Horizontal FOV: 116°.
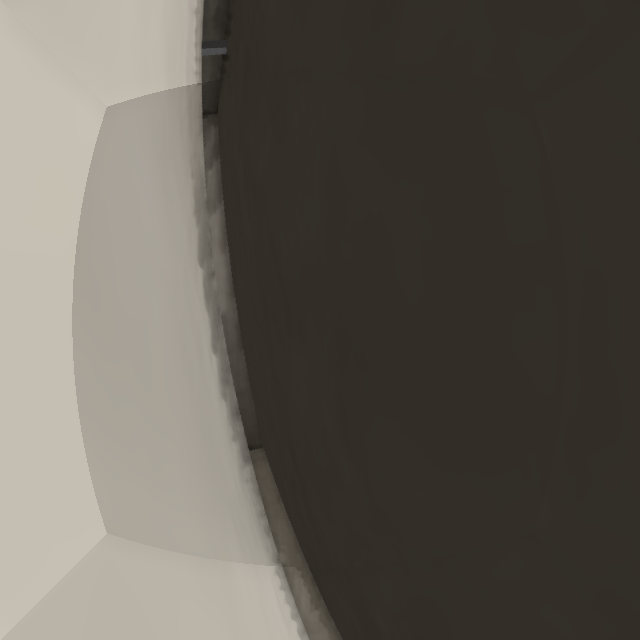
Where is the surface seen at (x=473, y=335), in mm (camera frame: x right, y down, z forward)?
(121, 12, 228)

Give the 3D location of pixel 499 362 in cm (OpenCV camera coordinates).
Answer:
(13.1, 3.1, 20.4)

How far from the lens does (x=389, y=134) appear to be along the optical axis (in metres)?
0.276

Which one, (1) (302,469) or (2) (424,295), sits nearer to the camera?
(2) (424,295)

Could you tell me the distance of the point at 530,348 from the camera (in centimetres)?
17.5

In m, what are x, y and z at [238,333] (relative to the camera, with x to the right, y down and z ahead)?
(-0.985, 0.163, 3.723)

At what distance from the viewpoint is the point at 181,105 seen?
222 millimetres

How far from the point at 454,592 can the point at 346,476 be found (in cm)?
36.4

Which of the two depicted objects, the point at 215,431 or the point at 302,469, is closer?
the point at 215,431

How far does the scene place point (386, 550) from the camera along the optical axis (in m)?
0.453

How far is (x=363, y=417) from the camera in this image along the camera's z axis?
0.472 m

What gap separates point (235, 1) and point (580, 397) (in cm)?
232.5

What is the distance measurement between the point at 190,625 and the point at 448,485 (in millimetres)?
311

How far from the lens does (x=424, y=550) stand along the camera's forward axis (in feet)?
1.079

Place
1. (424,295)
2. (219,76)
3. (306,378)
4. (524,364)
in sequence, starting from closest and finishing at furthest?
(524,364)
(424,295)
(306,378)
(219,76)

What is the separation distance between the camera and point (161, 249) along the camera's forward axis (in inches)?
4.36

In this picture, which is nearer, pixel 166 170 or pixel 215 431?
pixel 166 170

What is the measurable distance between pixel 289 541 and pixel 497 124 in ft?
9.760

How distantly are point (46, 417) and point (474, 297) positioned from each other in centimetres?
24.7

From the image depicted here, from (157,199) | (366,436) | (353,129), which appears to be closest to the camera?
(157,199)

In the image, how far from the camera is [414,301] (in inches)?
11.79

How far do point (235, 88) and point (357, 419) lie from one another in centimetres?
177.8

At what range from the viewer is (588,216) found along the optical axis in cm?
11.9
